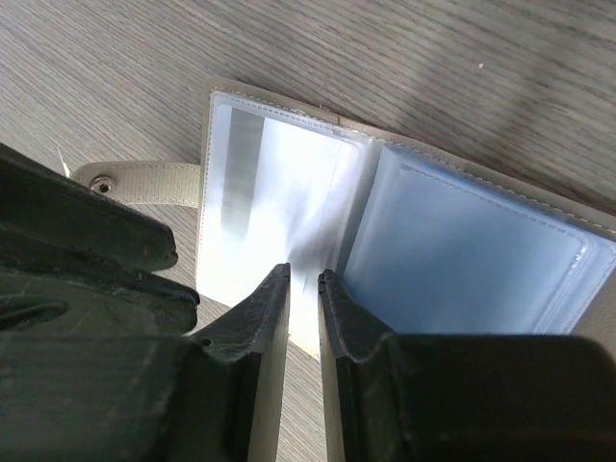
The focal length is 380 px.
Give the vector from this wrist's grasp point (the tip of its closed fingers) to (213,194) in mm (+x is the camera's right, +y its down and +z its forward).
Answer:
(-38, -33, 9)

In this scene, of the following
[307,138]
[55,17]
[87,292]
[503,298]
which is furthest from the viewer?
[55,17]

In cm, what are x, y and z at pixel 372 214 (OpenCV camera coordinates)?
(2.0, -0.5, 12.1)

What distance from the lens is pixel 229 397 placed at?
0.05m

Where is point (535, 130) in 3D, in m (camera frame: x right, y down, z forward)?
(0.061, -0.027, 0.101)

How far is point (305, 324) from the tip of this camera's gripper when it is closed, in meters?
0.02

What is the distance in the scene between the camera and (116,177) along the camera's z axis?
0.15 m

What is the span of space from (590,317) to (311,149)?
0.324 feet

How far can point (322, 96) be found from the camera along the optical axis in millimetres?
130

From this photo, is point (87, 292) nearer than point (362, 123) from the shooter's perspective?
Yes

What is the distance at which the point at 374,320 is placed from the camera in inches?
3.60

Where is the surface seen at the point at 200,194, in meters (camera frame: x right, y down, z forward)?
(-0.047, -0.015, 0.164)

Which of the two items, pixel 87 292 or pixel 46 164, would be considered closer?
pixel 87 292

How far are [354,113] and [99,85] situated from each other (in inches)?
5.66

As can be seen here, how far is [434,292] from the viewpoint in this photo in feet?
0.39

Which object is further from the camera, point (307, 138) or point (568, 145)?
point (307, 138)

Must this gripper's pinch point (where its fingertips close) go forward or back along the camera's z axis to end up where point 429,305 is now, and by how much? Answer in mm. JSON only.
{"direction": "back", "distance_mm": 30}

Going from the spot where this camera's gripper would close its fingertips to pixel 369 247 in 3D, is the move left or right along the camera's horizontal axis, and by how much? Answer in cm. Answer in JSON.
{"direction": "right", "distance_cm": 2.2}

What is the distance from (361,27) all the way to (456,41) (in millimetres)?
30

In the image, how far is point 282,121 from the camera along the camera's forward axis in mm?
134

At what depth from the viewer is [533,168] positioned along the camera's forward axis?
4.08 inches

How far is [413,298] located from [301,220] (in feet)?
0.16

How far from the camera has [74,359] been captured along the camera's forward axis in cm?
3.3

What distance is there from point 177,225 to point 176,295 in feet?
0.32

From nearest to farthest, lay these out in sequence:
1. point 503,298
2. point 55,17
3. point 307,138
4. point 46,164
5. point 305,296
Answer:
point 503,298 < point 307,138 < point 305,296 < point 55,17 < point 46,164

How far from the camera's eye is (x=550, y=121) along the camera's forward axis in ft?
0.32

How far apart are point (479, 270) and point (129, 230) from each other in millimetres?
109
